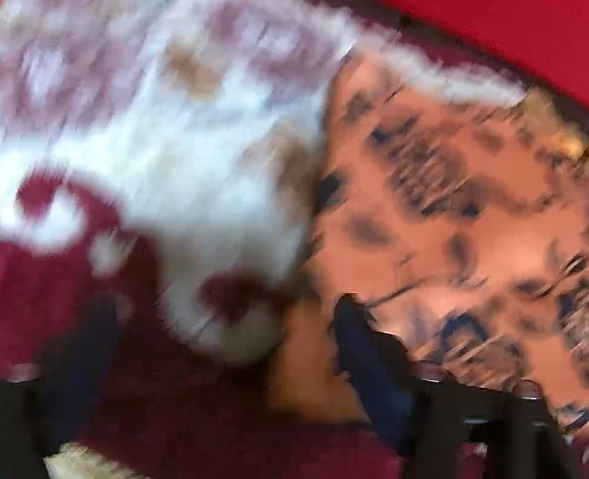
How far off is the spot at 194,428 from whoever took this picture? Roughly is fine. Looks like 14 cm.
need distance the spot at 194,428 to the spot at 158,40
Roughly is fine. It's about 25 cm.
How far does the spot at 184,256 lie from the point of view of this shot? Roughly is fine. Somewhere near 17 cm.
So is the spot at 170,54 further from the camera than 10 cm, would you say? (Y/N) Y
